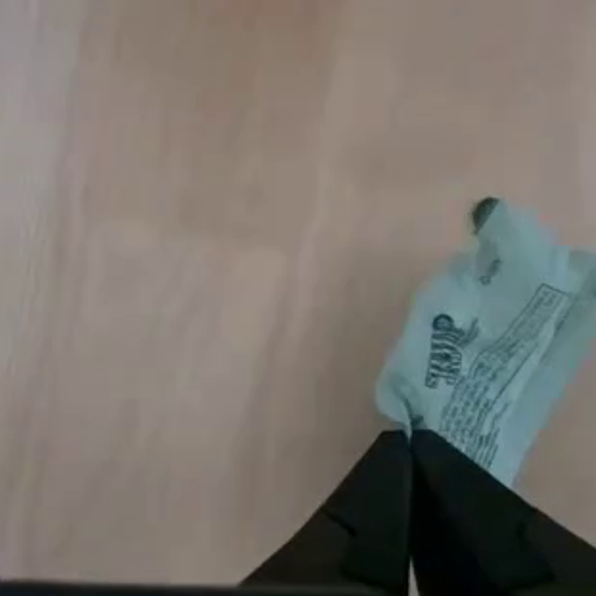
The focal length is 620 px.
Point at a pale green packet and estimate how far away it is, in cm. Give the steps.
Position in the image: (508, 309)
Opposite edges: (416, 294), (569, 378)
Span in pixels = sqrt((569 - 416)^2 + (378 - 294)^2) = 175 px
Actual span ≈ 3.3 cm
Depth = focal length * actual span / span in pixels = 620 * 3.3 / 175 = 11.7 cm
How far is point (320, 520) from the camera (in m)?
0.073
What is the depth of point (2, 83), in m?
0.118
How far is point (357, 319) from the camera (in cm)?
12.0
